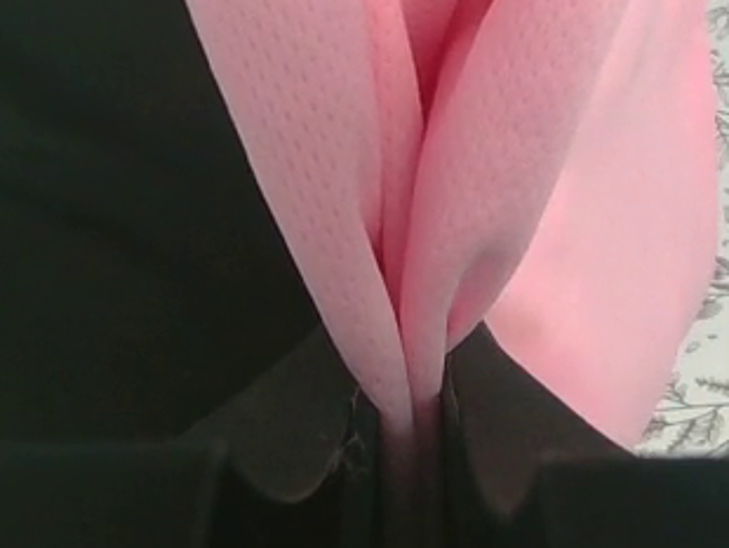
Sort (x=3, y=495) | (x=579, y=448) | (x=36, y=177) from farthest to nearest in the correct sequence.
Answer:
(x=36, y=177), (x=579, y=448), (x=3, y=495)

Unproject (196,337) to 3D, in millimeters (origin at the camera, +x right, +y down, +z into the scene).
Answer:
(-56, 21, 316)

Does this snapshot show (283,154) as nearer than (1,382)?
Yes

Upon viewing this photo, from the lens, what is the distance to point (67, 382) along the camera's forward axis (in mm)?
313

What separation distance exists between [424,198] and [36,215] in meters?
0.238

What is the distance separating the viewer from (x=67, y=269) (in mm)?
310

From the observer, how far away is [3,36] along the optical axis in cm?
29.9

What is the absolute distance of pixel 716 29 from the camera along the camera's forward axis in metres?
0.359

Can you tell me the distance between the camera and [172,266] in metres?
0.312

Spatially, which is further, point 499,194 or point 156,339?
point 156,339

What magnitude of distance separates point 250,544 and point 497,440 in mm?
38

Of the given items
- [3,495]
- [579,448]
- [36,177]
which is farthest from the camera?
[36,177]

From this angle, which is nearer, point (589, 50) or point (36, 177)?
point (589, 50)

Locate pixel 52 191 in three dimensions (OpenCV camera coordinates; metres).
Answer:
(-0.101, -0.027, 0.304)

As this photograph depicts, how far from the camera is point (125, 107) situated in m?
0.304

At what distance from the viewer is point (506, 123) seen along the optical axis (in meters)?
0.092

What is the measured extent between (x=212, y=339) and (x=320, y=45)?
0.239 m

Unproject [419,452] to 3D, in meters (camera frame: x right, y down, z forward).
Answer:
(0.006, 0.018, 0.098)

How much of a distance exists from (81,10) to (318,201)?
0.240 meters

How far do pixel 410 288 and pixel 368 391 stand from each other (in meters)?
0.012

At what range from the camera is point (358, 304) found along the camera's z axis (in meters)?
0.094

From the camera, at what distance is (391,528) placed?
10.1cm

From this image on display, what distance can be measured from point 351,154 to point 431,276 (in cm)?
1.5
